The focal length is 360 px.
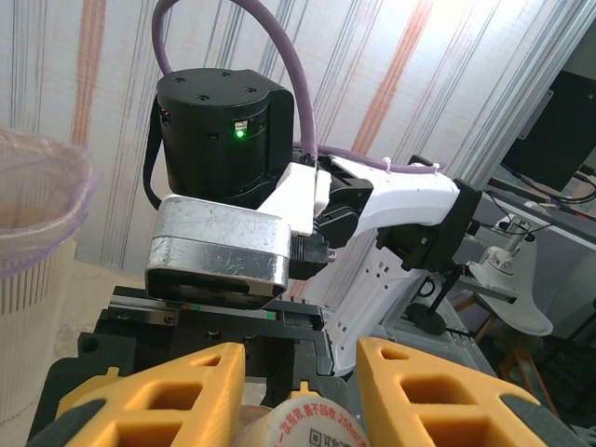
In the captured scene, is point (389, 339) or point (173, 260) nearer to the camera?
point (173, 260)

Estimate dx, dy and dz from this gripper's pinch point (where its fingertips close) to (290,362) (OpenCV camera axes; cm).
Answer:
(-0.3, 2.7, 6.2)

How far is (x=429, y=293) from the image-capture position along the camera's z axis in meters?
1.058

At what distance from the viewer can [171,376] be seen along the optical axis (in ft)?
0.231

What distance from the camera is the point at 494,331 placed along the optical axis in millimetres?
2308

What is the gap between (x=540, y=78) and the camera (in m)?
0.663

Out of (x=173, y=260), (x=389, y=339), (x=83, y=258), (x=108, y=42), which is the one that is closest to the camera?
(x=173, y=260)

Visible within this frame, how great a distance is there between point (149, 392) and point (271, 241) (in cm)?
5.4

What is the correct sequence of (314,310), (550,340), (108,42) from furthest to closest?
(550,340)
(108,42)
(314,310)

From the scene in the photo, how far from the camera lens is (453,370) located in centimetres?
7.0

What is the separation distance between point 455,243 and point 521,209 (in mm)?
487

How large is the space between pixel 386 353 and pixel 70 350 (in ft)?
2.081

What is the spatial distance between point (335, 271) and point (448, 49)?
514 mm

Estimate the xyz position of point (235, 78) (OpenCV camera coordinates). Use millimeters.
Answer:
(-32, -77, 196)

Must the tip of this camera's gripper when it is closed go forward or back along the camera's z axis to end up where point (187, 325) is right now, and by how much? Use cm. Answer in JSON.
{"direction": "forward", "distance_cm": 5.4}

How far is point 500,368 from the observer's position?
2.078 metres

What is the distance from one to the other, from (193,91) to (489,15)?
2.228 ft

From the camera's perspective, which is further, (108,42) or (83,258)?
(83,258)

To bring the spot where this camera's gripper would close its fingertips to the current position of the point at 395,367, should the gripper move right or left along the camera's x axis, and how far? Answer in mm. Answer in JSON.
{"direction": "right", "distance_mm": 20}

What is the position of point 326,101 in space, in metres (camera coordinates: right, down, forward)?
(0.061, -0.227, 0.692)

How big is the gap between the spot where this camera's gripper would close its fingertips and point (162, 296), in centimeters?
5.3

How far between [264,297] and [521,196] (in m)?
0.897

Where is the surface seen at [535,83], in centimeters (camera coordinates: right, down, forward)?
(44.8, -25.6, 66.8)

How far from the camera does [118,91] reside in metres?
0.663

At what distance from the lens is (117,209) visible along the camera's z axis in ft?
2.508

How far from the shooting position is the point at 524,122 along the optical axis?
699 mm
